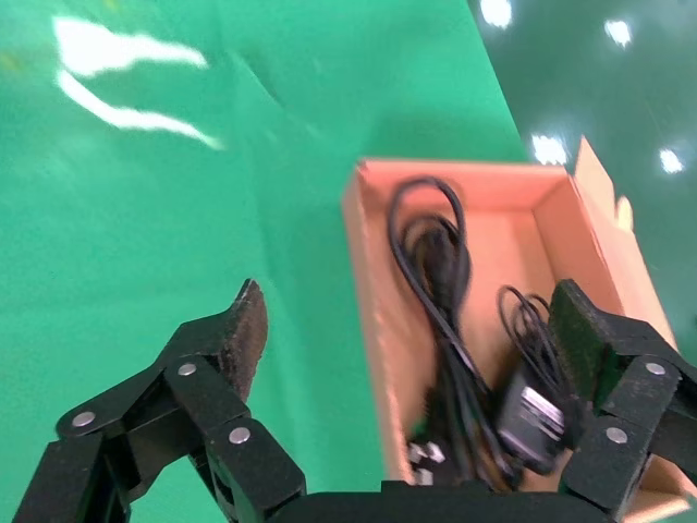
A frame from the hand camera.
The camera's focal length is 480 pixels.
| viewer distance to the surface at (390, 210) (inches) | 13 |
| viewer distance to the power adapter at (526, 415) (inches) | 12 |
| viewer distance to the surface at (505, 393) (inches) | 12 |
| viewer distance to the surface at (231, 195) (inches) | 13 |
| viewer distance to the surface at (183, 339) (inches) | 5 |
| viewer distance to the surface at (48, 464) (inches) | 3 |
